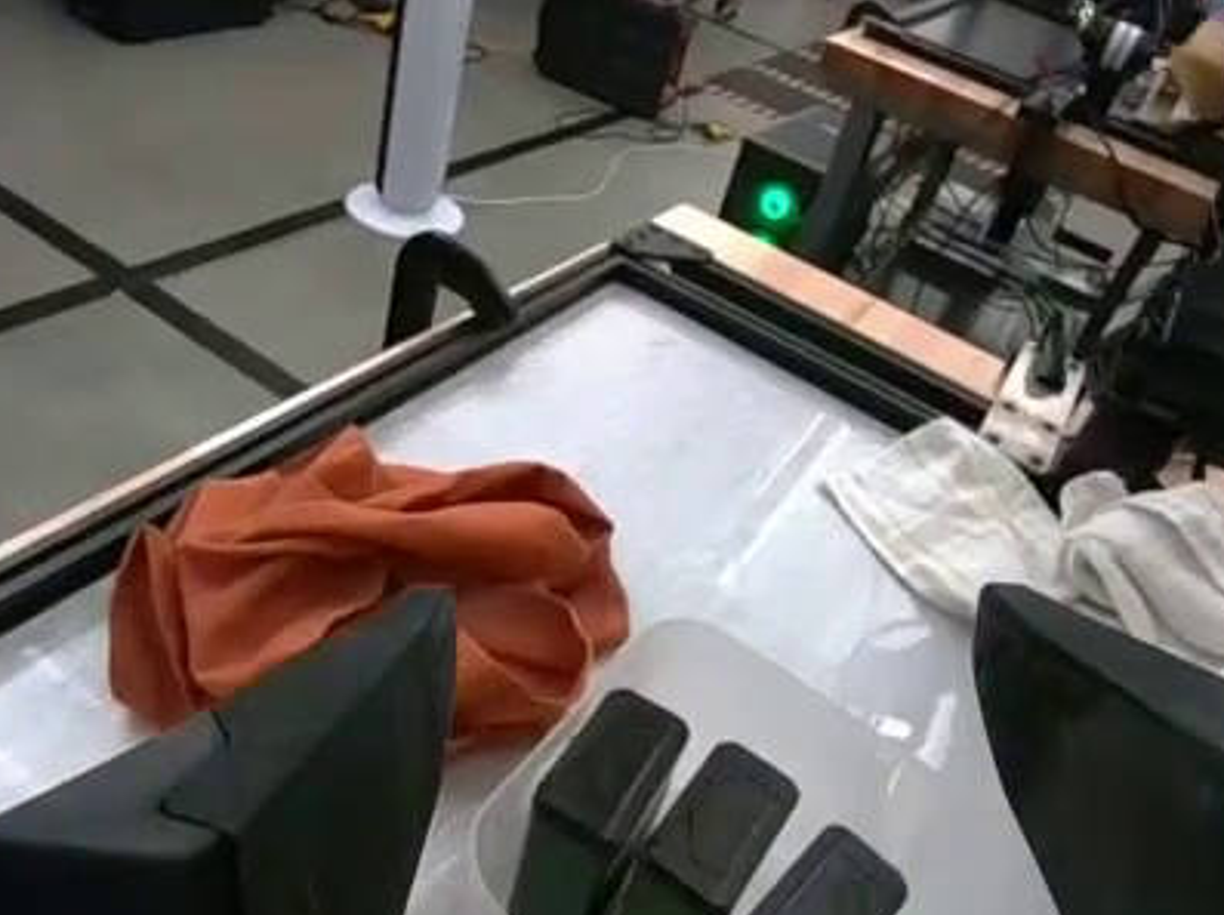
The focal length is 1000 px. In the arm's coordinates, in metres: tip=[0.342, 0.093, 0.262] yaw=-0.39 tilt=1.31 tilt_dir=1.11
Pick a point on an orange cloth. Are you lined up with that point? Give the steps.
Orange cloth: at (297, 543)
Spot straight below the gripper: below the picture
Error right in the picture: about -0.095 m
Error up in the picture: about 0.208 m
Picture right, in the arm's axes = (cos(yaw), sin(yaw)) = (cos(-0.39), sin(-0.39)) = (0.925, -0.380)
Picture up, in the arm's axes = (-sin(yaw), cos(yaw)) = (0.380, 0.925)
Move = error right * picture right + error up * picture up = -0.095 * (0.925, -0.380) + 0.208 * (0.380, 0.925) = (-0.009, 0.228) m
New position = tip + move = (0.342, 0.093) + (-0.009, 0.228) = (0.333, 0.321) m
Length of the move = sqrt((-0.009)^2 + 0.228^2) = 0.228 m
Lined up (within 0.02 m)? 0.228 >= 0.02, so no
